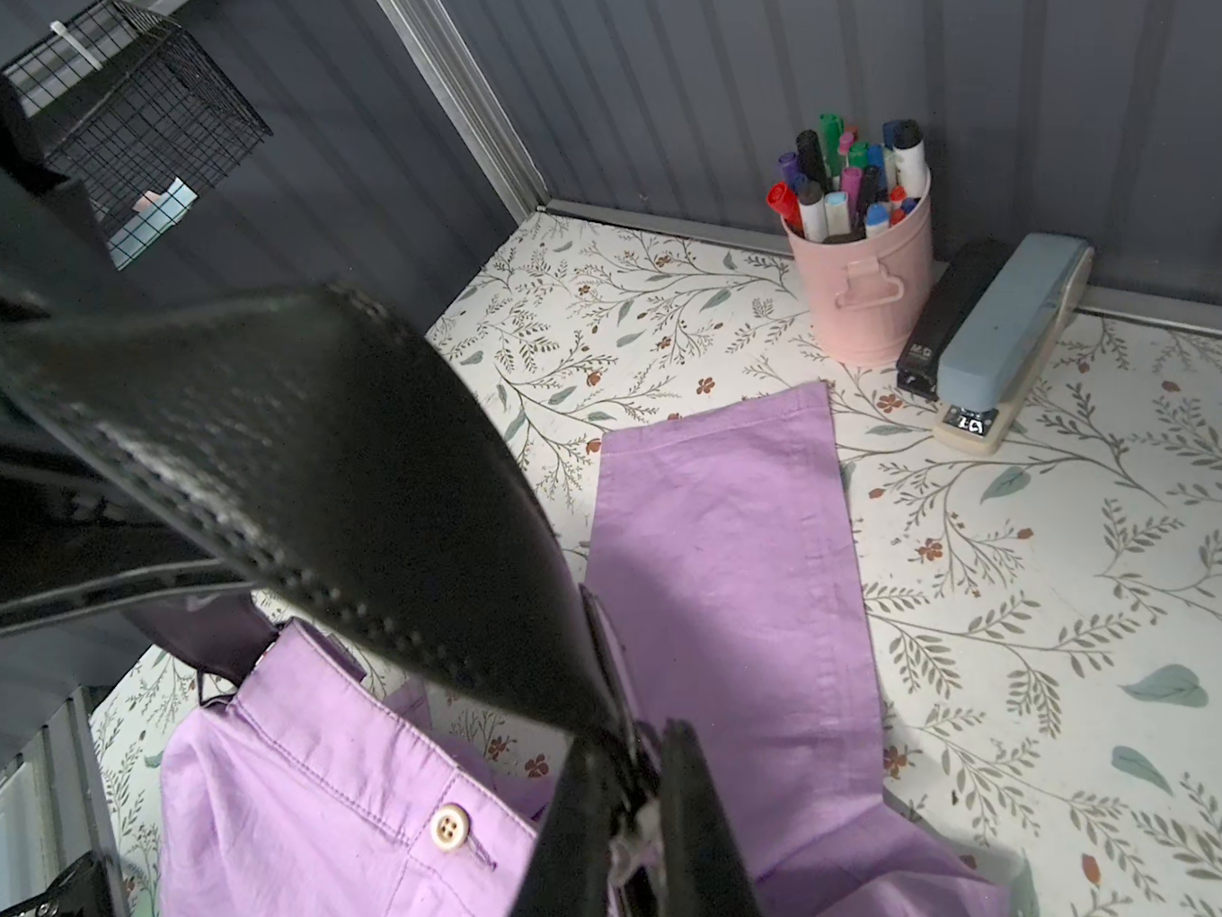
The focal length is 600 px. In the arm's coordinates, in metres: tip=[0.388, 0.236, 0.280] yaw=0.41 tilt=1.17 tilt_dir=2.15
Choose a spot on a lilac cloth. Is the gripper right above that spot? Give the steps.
Lilac cloth: at (306, 780)
Spot straight below the gripper: (647, 758)
Error right in the image: about -0.230 m
Error up in the image: about 0.030 m, after correcting for the viewing angle (in raw pixels, the point is below the landing spot)
Image right, in the arm's axes = (cos(yaw), sin(yaw)) = (cos(0.41), sin(0.41)) = (0.917, 0.399)
Image up, in the arm's axes = (-sin(yaw), cos(yaw)) = (-0.399, 0.917)
Move = error right * image right + error up * image up = -0.230 * (0.917, 0.399) + 0.030 * (-0.399, 0.917) = (-0.223, -0.064) m
Goal = tip + move = (0.388, 0.236) + (-0.223, -0.064) = (0.165, 0.172) m
Distance to move = sqrt((-0.223)^2 + (-0.064)^2) = 0.232 m
Lined up (within 0.02 m)? 0.232 >= 0.02, so no
